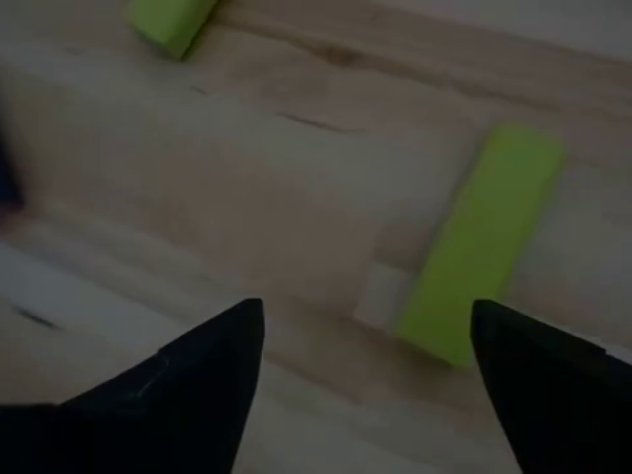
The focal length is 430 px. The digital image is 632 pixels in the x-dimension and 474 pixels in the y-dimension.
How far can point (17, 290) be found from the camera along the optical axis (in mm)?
179

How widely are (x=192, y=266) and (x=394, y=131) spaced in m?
0.09

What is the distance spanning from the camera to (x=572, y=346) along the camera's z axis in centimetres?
7.5

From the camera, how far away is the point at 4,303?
179 mm

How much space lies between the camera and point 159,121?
0.17 meters

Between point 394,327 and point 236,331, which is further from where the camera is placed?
point 394,327

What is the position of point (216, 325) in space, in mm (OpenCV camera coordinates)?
(-20, 18, 87)

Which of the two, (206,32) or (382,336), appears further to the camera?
(206,32)

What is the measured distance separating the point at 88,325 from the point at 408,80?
0.15 meters

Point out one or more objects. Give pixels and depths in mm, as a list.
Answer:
- yellow-green block [481,240]: 130 mm

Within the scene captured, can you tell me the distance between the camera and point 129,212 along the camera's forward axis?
6.75 inches

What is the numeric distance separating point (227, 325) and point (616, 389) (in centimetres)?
6.7

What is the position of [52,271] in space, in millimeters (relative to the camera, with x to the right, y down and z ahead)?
(-107, 14, 176)

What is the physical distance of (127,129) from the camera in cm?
17.5

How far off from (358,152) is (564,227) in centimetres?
7.4

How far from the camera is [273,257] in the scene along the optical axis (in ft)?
0.52

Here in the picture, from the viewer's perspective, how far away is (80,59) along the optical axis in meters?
0.18

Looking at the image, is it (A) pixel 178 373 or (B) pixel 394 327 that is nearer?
(A) pixel 178 373
